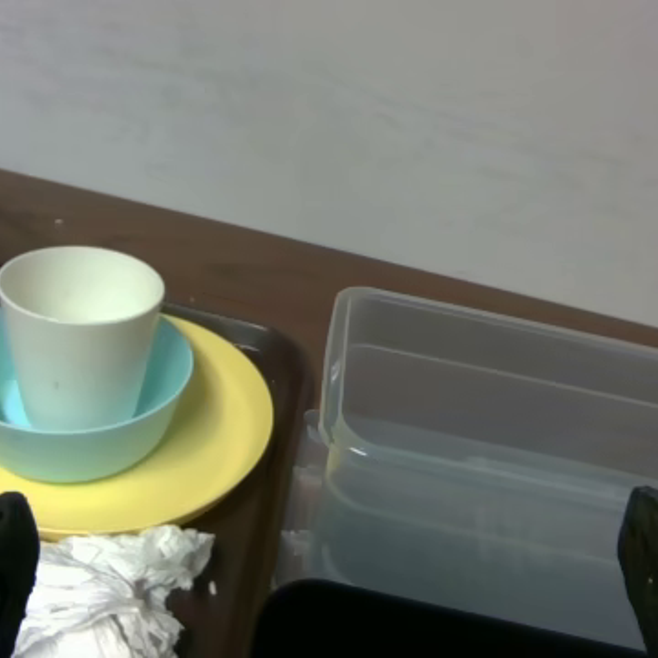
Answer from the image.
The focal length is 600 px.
From the camera's point of view, which way should the gripper move to get away from the cup, left or right? right
Suppose a fan blew on the yellow plate located at (161, 492) from the side that faces the centre of the picture. Which way would it get pushed, left or right? left
If this photo were mirrored horizontally, on which side of the cup would the gripper appear, right or left? left
If I push the light blue bowl located at (84, 456) from its right side, will it move toward the centre or away from the centre of the photo? away from the centre
